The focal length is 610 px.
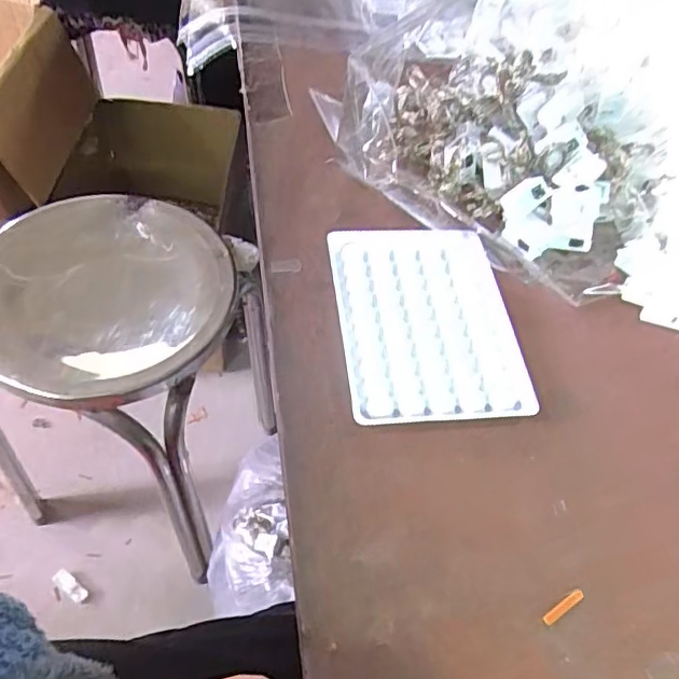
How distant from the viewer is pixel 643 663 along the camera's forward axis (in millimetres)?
248

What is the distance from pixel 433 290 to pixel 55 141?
2.820 ft

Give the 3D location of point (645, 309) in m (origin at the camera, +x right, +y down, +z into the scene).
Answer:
(0.181, -0.018, 0.359)

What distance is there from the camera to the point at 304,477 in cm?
27.9

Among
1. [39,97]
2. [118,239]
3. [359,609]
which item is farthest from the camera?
[39,97]

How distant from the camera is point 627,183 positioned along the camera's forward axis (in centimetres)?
39.2

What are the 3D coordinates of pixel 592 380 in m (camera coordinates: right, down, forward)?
(0.137, 0.023, 0.330)

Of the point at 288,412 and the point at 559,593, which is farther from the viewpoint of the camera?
the point at 288,412

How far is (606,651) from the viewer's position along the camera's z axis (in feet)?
0.82

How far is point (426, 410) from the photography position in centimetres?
30.3

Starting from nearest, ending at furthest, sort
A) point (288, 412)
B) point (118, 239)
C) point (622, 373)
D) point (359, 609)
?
point (359, 609), point (288, 412), point (622, 373), point (118, 239)

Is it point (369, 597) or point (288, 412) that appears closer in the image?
point (369, 597)

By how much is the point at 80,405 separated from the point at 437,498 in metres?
0.42

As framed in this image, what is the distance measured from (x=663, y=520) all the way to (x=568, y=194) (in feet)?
0.62

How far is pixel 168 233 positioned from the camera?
70.9 centimetres

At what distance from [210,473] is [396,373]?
779 mm

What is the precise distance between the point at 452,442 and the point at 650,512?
0.325 feet

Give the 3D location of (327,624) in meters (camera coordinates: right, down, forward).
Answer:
(-0.005, 0.114, 0.243)

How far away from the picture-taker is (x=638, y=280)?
36.9 centimetres

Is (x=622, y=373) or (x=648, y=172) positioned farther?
(x=648, y=172)

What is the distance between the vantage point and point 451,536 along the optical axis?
0.882ft

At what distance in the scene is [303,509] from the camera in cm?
27.0
